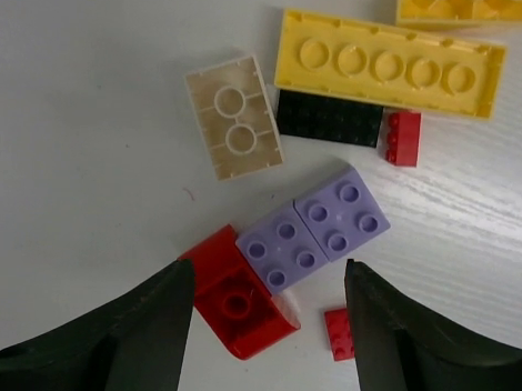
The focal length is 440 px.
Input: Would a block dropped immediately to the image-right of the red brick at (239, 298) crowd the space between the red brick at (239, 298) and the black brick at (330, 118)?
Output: yes
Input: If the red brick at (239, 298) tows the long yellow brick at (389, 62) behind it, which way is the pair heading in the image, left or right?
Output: left
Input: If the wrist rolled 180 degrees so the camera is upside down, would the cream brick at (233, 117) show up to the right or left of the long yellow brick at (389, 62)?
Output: right
